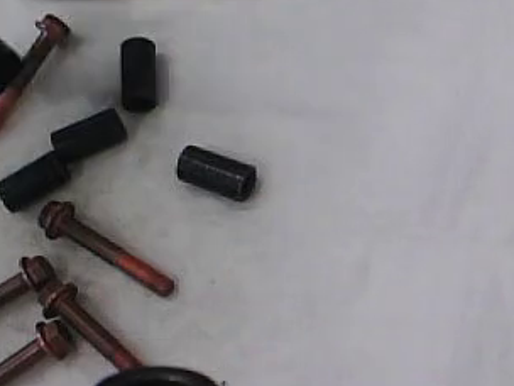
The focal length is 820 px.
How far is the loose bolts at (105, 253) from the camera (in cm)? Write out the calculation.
Physical span ≈ 7.2 cm
Opposite edges: (45, 208), (162, 297)
Span in the image = √((162 − 45)² + (297 − 208)²) = 147 px
Depth = focal length × physical span / span in the image = 820 × 7.2 / 147 = 40.2 cm
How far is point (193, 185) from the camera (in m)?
0.386
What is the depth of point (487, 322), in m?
0.326
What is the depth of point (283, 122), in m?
0.382
